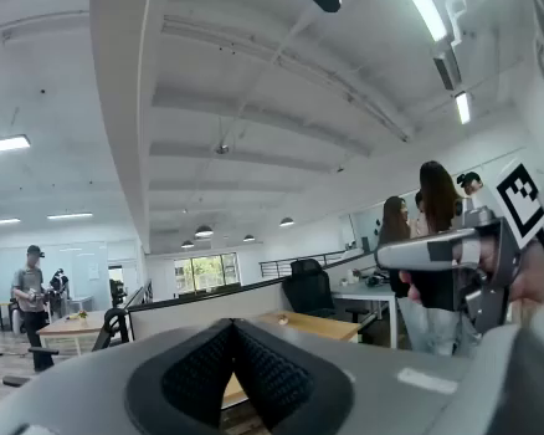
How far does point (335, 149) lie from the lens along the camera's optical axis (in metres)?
5.401

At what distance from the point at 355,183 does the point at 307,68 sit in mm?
5251

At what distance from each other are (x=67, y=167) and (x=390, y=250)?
518.5 cm

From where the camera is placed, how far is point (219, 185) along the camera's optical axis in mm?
5558

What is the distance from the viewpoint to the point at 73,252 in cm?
346.5

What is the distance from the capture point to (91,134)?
224.9 cm

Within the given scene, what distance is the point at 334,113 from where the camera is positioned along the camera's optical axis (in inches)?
146.00

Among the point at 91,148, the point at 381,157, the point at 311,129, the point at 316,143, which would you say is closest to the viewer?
the point at 91,148

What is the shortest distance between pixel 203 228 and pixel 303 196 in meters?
4.295

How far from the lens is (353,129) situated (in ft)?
14.545

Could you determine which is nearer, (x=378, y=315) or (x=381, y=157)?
(x=378, y=315)

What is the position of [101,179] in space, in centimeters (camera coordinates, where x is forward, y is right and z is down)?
(348.7, -419.5, -105.5)

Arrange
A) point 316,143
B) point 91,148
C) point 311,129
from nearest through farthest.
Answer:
point 91,148 → point 311,129 → point 316,143

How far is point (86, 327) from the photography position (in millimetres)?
1096

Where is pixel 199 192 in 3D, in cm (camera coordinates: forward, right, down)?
(545.2, -220.9, -81.5)

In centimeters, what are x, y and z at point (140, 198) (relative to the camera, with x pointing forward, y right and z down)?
(191.6, -156.3, -26.0)

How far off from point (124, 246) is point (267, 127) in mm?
5587

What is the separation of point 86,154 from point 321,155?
6011 millimetres

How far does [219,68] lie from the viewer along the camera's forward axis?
7.085ft

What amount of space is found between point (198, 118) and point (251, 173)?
2.738 meters

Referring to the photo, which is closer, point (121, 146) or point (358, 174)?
point (121, 146)

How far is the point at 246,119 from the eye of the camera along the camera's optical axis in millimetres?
3119

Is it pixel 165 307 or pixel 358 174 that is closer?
pixel 165 307
